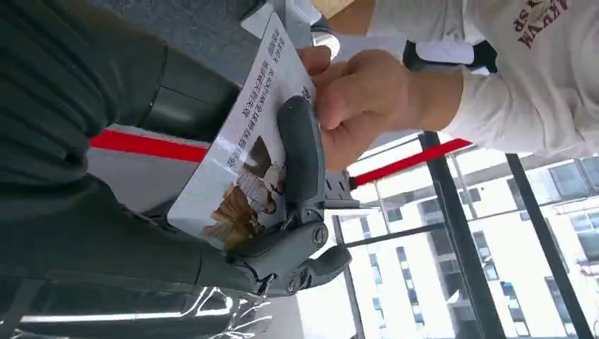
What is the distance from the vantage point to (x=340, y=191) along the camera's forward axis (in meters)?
1.26

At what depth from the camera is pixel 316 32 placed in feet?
5.60

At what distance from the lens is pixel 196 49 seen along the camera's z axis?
1.71m

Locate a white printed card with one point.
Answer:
(246,151)
